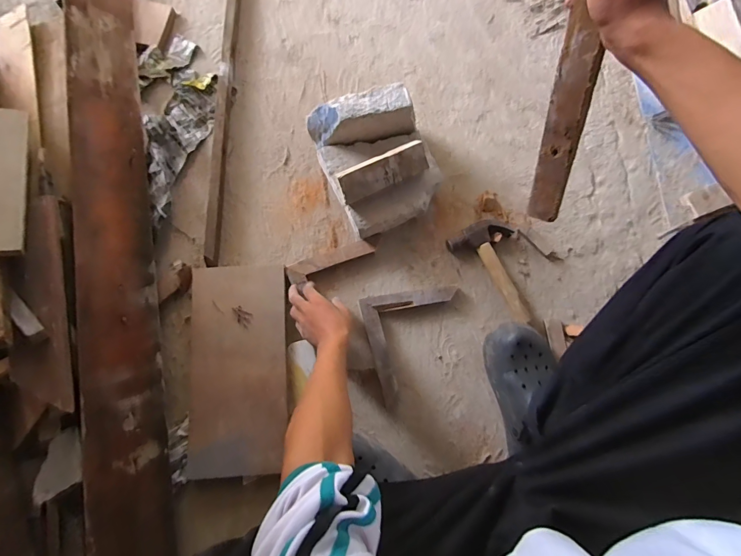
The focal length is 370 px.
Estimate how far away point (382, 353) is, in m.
0.680
